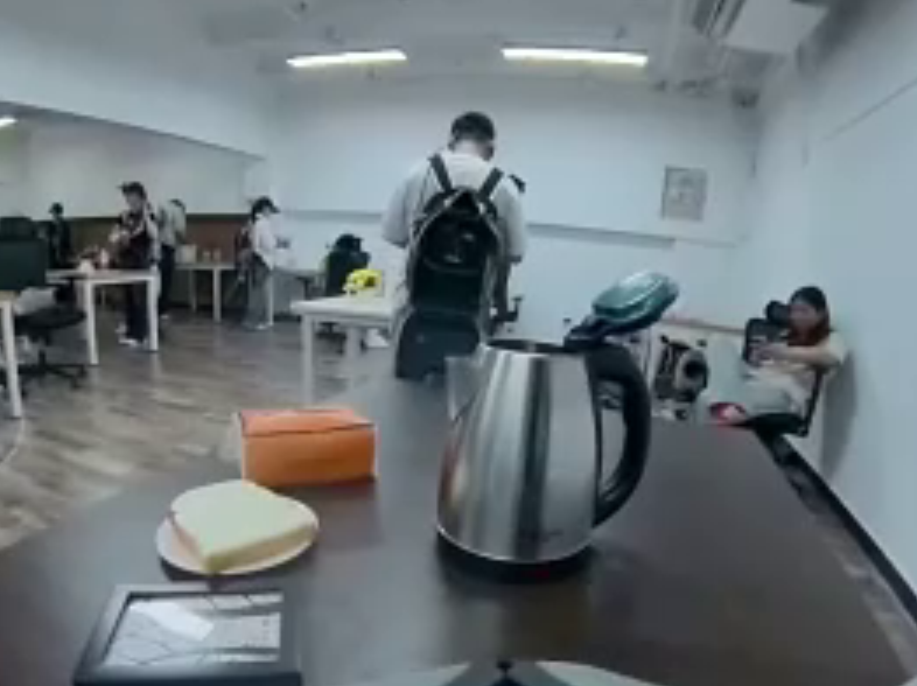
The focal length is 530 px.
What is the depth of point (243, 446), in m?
0.571
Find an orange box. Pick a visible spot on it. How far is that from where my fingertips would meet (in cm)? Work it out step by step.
Where the fingertips would meet: at (559, 656), depth: about 11.0 cm
Orange box: at (306, 442), depth: about 59.1 cm
Ahead = object depth - fingertip depth = 59.1 - 11.0 = 48.1 cm
Right of the fingertips: about -26.1 cm
Down from the fingertips: about -1.8 cm
Total distance = sqrt(ahead^2 + right^2 + down^2) = sqrt(48.1^2 + (-26.1)^2 + (-1.8)^2) = 54.8 cm
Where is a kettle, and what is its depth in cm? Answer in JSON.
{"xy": [530, 449], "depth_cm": 46.7}
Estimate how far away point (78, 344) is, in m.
3.338
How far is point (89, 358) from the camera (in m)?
3.228
